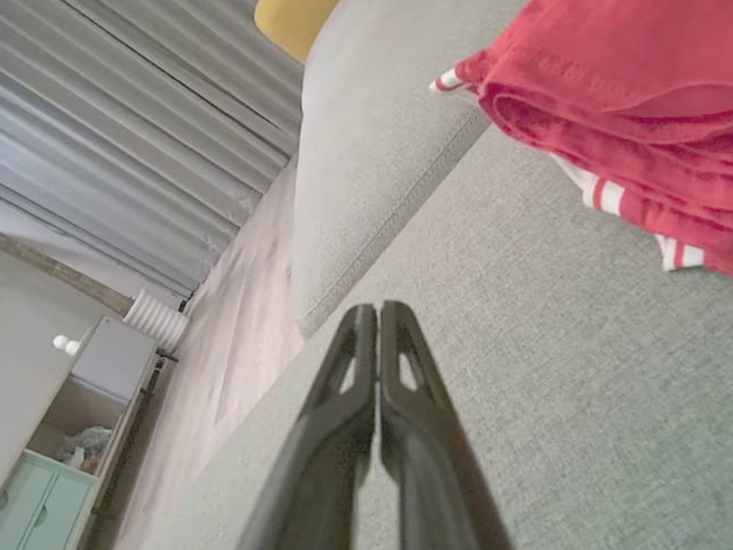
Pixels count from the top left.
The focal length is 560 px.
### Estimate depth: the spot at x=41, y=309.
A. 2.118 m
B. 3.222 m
B

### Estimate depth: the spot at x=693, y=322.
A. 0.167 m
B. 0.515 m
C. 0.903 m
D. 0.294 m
A

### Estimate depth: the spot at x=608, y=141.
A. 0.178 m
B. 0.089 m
A

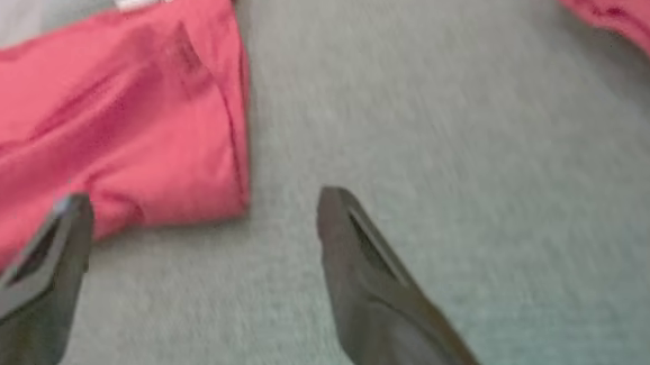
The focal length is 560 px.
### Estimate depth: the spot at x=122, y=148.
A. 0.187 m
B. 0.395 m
A

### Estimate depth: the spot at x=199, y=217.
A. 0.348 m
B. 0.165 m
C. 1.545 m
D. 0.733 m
B

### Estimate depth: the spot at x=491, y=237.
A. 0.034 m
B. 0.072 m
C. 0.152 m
C

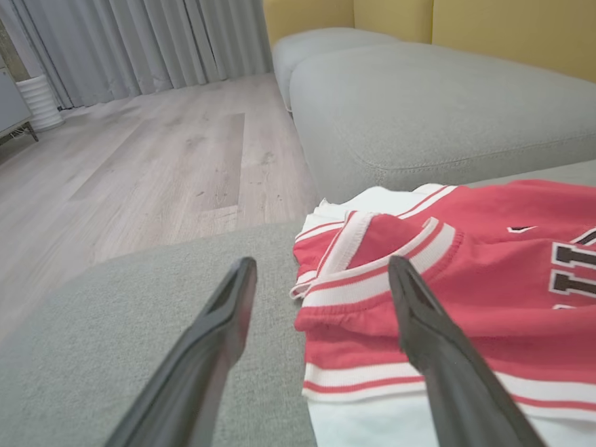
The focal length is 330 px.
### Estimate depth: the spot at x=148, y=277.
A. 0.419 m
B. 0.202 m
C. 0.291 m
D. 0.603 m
C

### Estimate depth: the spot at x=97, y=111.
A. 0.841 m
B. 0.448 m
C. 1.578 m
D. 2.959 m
D

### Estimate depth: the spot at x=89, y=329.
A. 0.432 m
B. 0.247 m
B

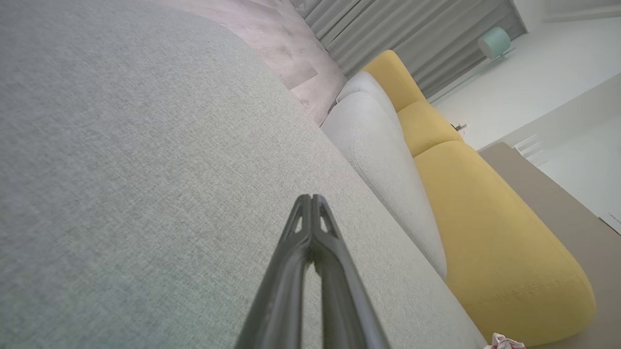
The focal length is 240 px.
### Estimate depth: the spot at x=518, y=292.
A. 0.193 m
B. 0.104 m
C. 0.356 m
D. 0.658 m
D

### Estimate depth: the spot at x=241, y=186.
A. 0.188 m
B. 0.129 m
A

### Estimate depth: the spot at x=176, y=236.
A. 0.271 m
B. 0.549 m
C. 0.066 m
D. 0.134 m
D

